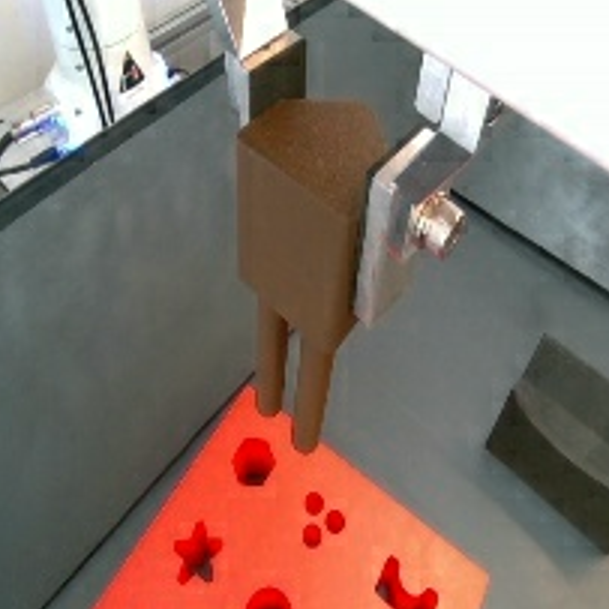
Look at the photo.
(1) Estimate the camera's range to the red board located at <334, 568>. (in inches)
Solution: about 13.7 in
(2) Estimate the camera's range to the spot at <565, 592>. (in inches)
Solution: about 15.3 in
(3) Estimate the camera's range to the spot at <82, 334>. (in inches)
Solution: about 15.5 in
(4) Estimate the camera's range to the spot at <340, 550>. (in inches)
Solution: about 14.0 in
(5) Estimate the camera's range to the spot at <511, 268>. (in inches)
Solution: about 22.8 in
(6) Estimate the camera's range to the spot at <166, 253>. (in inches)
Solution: about 17.4 in
